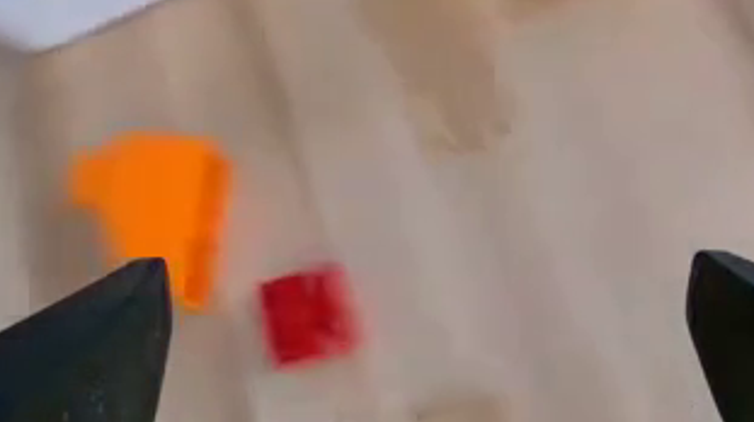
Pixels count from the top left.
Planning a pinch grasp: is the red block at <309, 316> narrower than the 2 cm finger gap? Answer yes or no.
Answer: No.
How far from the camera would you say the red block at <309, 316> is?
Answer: The red block at <309, 316> sits about 29.0 cm away.
